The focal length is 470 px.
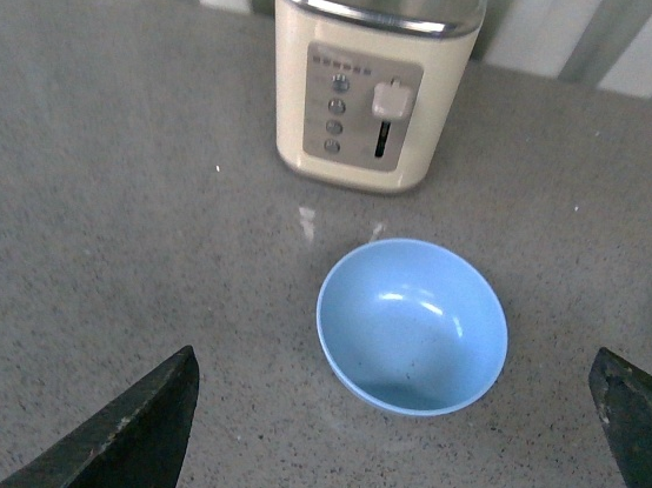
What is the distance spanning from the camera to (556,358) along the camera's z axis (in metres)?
0.372

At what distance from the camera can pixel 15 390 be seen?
0.329 meters

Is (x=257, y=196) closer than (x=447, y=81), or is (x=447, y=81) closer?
(x=447, y=81)

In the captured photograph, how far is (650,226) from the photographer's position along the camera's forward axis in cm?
47.5

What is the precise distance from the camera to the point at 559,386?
0.357 metres

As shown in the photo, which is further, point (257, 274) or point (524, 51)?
point (524, 51)

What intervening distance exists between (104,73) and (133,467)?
58.7 cm

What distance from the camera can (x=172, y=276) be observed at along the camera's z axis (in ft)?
1.299

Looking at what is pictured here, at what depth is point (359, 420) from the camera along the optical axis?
0.331 metres

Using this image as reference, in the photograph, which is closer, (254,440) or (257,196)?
(254,440)

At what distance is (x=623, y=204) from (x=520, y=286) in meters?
0.184

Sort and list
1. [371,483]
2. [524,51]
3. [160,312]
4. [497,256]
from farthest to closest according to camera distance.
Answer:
[524,51] > [497,256] > [160,312] > [371,483]

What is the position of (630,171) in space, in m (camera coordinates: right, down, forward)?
(0.352, -0.085, 0.529)

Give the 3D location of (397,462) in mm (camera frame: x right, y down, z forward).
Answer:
(49, 151, 315)

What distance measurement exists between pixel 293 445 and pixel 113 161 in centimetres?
32.8

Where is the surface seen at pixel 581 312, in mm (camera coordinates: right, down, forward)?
(226, 60, 401)

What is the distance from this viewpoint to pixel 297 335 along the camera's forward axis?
0.371 m

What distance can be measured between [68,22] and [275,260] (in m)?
0.459

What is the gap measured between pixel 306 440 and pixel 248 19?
0.565 meters

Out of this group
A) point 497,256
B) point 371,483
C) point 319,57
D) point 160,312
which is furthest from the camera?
point 497,256

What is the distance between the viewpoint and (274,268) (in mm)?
408

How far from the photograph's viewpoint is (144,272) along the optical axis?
0.397 m

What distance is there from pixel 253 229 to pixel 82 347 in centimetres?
16.7
